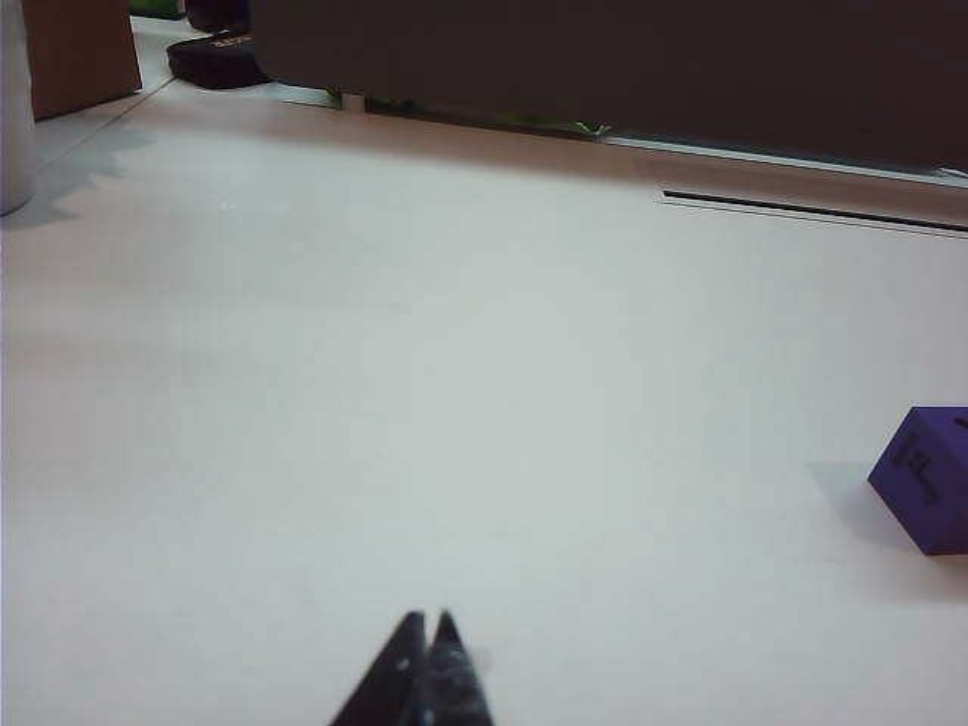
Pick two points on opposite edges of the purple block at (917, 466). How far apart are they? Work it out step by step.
Actual size ≈ 6.7 cm
Edges: (917, 407), (917, 546)
Apparent size = 546 − 407 = 139 px
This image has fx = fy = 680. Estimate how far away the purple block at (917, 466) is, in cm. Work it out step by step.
Distance = focal length × actual size ÷ apparent size = 680 × 6.7 ÷ 139 = 32.8 cm
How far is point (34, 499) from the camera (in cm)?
29.2
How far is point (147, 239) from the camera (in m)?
0.477
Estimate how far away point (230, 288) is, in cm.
44.2
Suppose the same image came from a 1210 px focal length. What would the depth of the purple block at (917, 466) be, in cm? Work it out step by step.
Distance = focal length × actual size ÷ apparent size = 1210 × 6.7 ÷ 139 = 58.3 cm
